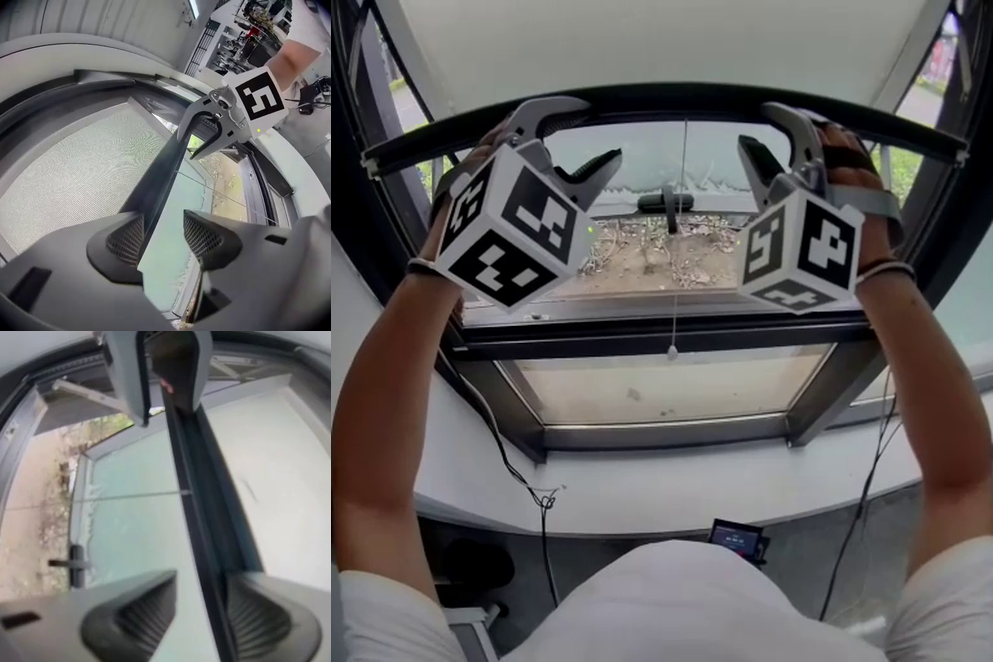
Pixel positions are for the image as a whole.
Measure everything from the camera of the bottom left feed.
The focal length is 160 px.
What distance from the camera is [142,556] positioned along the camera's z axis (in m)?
0.380

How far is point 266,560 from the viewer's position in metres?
0.262

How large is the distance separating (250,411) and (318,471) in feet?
0.857

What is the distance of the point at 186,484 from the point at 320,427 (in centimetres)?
44.6

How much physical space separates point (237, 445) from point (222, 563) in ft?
1.189

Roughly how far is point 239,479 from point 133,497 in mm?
288

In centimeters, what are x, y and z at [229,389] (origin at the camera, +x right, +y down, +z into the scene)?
(18.3, -32.3, 40.5)

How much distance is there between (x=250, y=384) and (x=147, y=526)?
0.510m

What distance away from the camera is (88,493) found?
55.0 centimetres

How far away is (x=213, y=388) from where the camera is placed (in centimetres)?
44.5

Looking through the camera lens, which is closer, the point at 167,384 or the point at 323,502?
the point at 167,384

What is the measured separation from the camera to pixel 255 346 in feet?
0.973

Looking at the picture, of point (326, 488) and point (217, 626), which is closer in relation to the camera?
point (217, 626)

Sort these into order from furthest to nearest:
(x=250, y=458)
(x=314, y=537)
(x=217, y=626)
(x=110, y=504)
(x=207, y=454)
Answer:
1. (x=110, y=504)
2. (x=250, y=458)
3. (x=314, y=537)
4. (x=207, y=454)
5. (x=217, y=626)

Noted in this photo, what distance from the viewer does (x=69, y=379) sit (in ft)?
1.208

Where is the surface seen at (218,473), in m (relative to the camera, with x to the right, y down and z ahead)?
(0.041, -0.018, 0.123)

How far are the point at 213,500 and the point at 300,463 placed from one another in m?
0.334

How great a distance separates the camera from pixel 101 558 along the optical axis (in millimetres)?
426

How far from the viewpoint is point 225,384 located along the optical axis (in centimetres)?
42.1

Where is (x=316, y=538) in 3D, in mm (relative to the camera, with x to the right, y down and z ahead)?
(289, 87, 228)

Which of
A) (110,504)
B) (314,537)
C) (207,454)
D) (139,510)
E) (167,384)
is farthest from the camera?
(110,504)

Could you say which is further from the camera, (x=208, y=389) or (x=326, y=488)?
(x=208, y=389)

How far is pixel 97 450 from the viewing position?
589 millimetres
